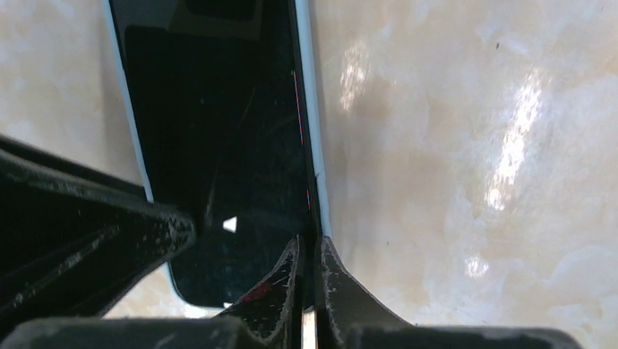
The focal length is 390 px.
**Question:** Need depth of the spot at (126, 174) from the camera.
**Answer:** 176mm

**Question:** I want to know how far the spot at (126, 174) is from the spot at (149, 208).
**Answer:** 50mm

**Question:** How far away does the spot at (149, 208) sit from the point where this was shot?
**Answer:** 136mm

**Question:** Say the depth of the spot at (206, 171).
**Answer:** 153mm

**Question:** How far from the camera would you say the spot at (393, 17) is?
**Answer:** 134mm

